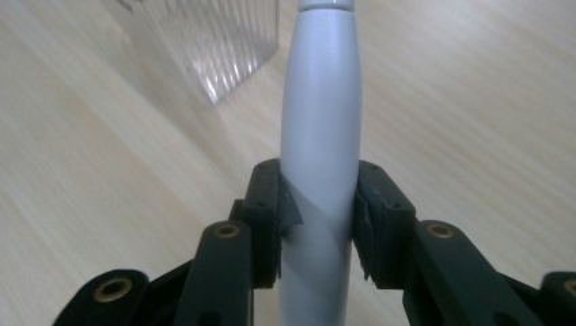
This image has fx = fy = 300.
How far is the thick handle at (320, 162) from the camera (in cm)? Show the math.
Physical size ≈ 2.3 cm
Edges: (280, 161), (357, 164)
Size in the image = √((357 - 280)² + (164 - 161)²) = 77 px
Distance = focal length × physical size / size in the image = 300 × 2.3 / 77 = 9.0 cm
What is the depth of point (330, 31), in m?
0.08
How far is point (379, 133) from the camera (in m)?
0.22
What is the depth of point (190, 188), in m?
0.21
